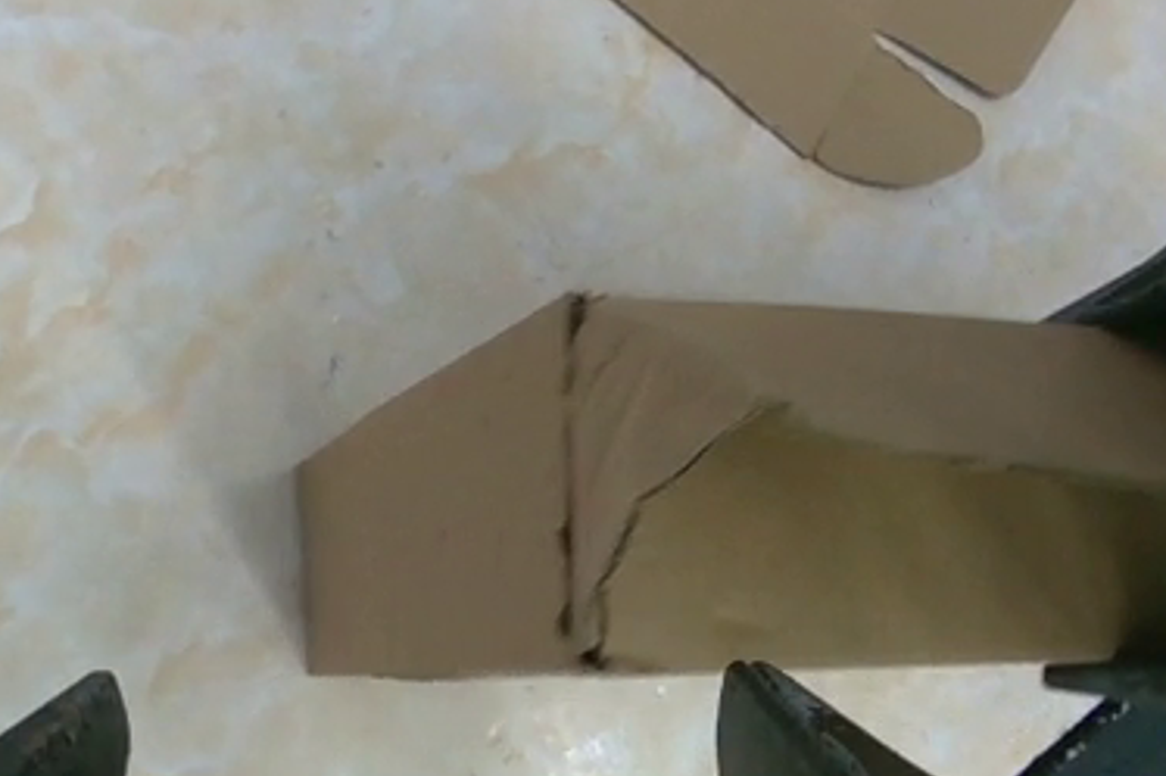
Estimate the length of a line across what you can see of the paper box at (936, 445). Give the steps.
True size ≈ 5.8 cm
Edge pixels: (933, 319), (942, 661)
Size in pixels = √((942 - 933)² + (661 - 319)²) = 342 px
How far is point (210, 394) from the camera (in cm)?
38.1
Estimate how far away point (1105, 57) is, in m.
0.513
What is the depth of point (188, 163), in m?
0.389
